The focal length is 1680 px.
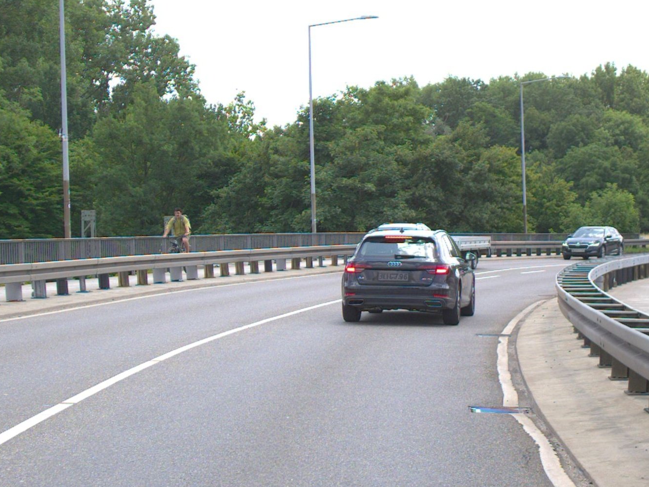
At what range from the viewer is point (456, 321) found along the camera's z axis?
24.7 meters

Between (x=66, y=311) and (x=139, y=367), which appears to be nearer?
(x=139, y=367)

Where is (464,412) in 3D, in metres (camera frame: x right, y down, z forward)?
(1.16, 1.39, 13.98)

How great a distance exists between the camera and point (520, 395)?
15.0m

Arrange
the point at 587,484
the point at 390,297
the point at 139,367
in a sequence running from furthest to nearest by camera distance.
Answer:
the point at 390,297 → the point at 139,367 → the point at 587,484

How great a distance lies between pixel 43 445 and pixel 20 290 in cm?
1773

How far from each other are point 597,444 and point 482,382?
4957mm

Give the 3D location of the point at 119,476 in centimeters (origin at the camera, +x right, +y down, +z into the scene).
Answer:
(-124, 140, 1013)

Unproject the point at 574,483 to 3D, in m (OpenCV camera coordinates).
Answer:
(1.48, 1.41, 9.99)

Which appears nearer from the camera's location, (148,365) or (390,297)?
(148,365)

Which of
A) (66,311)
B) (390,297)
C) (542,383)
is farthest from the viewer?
(66,311)

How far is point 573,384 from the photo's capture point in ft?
50.9

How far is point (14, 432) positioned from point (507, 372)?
701 cm

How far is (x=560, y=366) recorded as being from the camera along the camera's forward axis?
1746 centimetres

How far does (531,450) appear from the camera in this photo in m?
11.4

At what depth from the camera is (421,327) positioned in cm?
2489

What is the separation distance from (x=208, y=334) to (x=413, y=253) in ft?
12.1

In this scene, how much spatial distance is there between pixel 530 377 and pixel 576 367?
65 cm

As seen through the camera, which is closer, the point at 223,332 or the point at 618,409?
the point at 618,409

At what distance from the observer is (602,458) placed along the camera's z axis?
10.8m

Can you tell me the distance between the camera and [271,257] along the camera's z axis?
4484cm

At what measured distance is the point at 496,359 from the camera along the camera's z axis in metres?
19.1

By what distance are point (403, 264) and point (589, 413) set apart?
37.3ft
